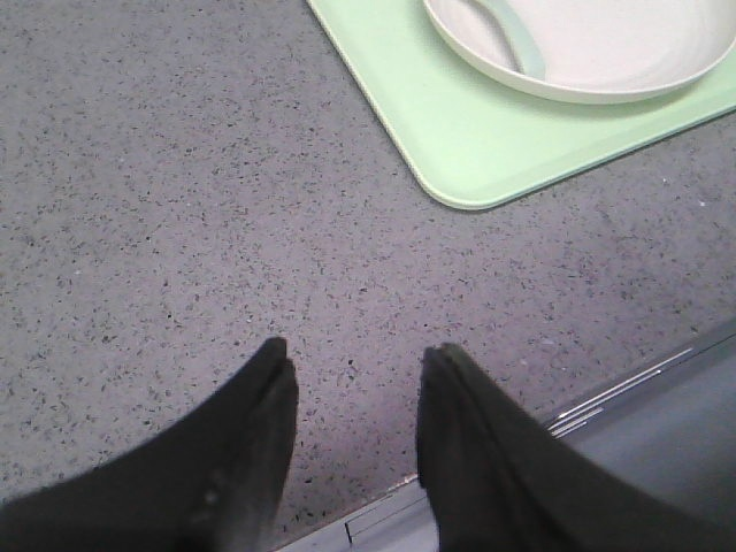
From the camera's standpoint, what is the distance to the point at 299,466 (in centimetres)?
26.3

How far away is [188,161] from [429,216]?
0.15 meters

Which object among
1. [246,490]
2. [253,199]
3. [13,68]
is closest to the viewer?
[246,490]

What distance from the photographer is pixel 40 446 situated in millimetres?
267

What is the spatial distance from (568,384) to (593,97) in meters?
0.18

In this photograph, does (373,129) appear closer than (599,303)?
No

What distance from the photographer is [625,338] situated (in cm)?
29.4

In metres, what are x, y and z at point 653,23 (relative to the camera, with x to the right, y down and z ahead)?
(0.203, -0.162, 0.406)

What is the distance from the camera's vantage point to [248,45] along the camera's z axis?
1.319ft

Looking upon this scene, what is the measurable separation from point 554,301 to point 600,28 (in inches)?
8.65

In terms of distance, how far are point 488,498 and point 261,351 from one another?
5.0cm

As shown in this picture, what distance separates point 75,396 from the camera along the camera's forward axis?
0.915ft

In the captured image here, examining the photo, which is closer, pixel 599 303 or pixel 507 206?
pixel 599 303

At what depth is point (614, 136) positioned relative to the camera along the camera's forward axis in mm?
358

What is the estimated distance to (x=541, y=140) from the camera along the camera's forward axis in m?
0.36

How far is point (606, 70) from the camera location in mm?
383

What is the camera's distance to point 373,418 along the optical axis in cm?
27.3

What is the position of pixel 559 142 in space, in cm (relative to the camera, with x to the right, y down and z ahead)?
(12.0, -6.8, 35.6)

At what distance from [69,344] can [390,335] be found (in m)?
0.17

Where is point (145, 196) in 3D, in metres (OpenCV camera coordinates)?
(-0.133, -0.032, 0.338)

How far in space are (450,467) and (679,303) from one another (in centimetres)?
25.5

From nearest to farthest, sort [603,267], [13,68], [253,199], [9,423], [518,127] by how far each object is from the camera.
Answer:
[9,423] < [603,267] < [253,199] < [518,127] < [13,68]

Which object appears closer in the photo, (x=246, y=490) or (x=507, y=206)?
(x=246, y=490)
